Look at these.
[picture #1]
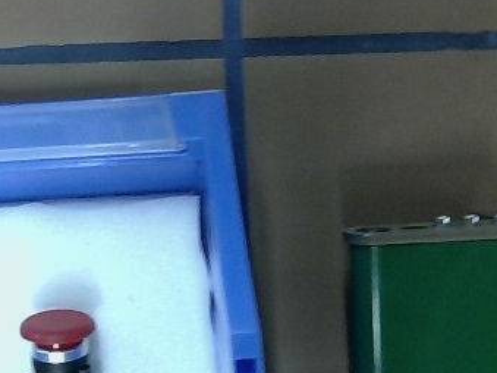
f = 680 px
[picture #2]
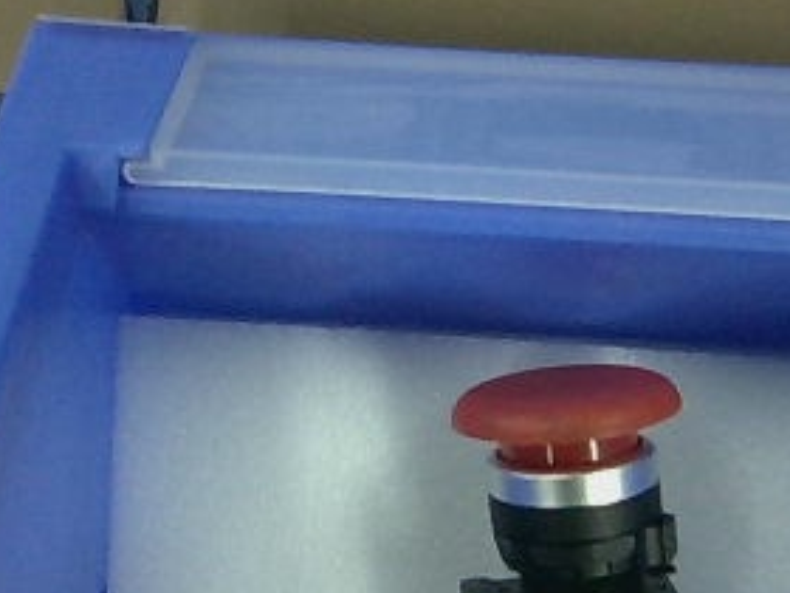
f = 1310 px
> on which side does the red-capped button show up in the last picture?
right
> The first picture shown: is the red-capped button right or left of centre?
left
